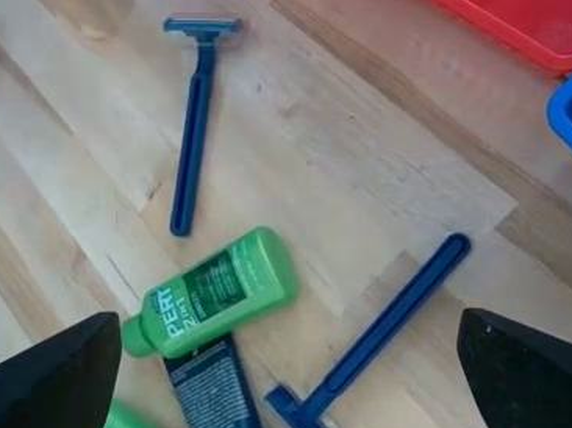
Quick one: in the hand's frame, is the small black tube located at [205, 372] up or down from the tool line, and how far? To bring the jaws onto the small black tube located at [205, 372] vertically in the wrist view, the gripper should travel 9.1 centimetres down.
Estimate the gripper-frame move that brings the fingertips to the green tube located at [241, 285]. Measured from the fingertips in the end effector's frame, the green tube located at [241, 285] lies 1.6 centimetres to the left, 3.8 centimetres down and 11.3 centimetres forward.
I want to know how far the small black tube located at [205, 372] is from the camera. The small black tube located at [205, 372] sits 25.6 centimetres from the camera.
